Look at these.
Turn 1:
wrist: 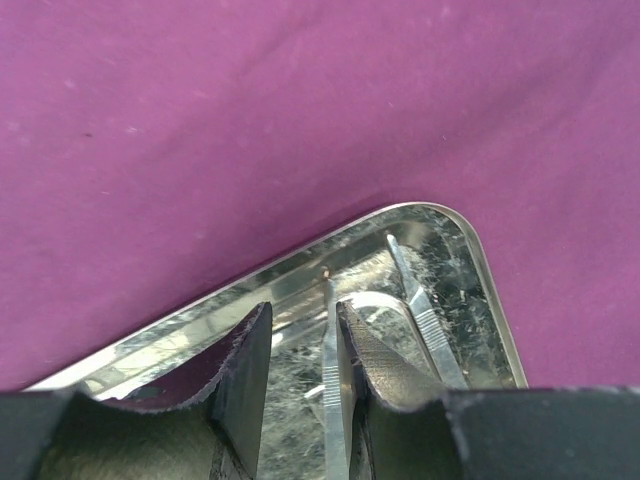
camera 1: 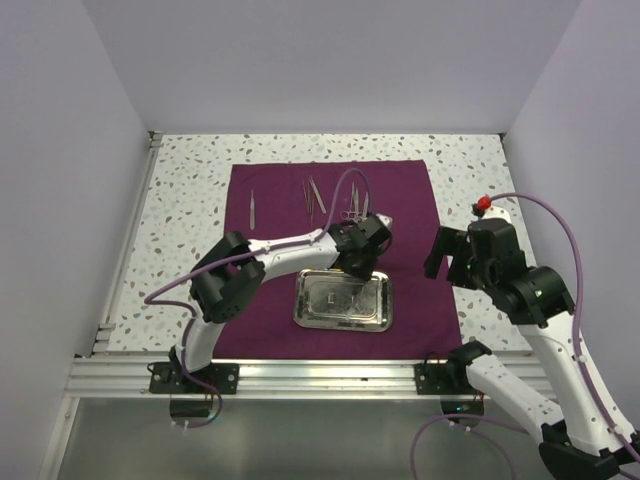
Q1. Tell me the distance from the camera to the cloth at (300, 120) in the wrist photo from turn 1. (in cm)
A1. 14.0

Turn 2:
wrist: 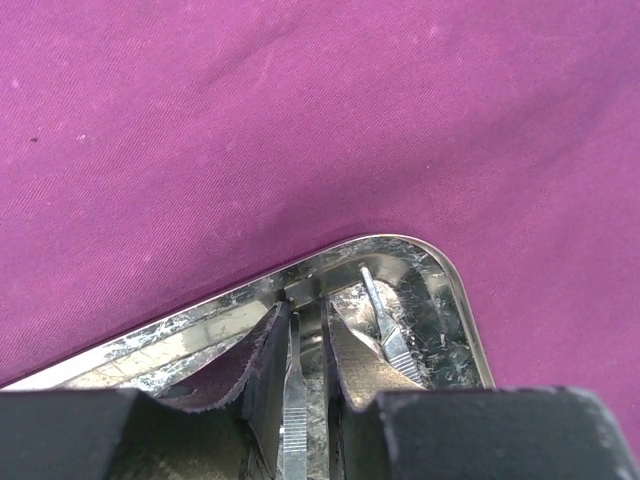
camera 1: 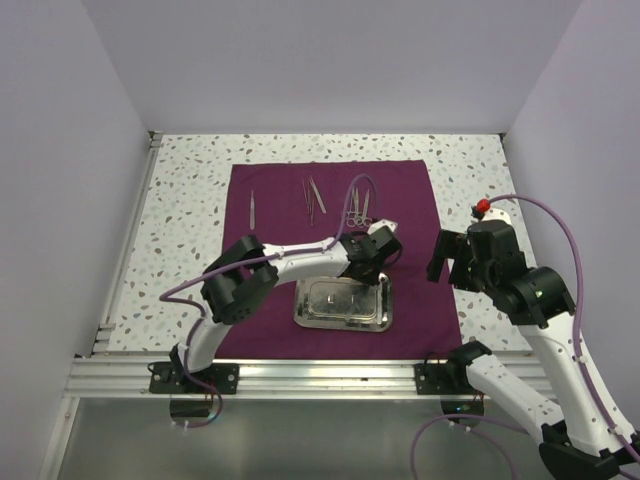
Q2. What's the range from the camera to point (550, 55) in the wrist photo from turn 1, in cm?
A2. 14.8

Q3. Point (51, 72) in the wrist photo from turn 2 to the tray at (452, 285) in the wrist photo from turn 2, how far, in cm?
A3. 15.3

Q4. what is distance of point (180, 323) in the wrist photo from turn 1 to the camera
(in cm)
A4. 15.8

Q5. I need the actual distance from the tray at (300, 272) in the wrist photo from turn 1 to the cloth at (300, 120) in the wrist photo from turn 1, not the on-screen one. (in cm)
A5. 5.9

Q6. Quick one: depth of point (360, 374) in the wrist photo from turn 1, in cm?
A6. 8.1

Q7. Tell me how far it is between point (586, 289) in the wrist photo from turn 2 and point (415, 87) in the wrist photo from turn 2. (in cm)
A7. 11.3

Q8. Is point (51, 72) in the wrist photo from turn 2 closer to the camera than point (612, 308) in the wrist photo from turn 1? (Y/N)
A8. Y

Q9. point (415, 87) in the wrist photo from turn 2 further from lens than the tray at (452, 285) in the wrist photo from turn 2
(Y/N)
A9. N

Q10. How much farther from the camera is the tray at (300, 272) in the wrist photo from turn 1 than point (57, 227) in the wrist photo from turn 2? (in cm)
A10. 3.1

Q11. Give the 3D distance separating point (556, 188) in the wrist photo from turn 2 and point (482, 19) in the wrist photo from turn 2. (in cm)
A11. 6.7

